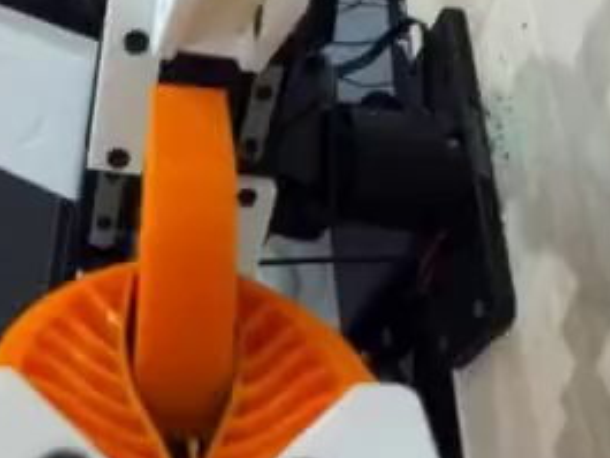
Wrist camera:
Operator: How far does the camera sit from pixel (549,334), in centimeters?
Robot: 35.7 cm
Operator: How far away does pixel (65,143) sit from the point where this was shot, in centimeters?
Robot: 29.3 cm
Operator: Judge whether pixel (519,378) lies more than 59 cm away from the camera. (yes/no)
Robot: No
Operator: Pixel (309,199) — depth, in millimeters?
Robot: 403 mm
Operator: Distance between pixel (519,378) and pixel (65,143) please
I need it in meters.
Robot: 0.213 m
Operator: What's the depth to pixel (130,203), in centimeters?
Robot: 29.0 cm
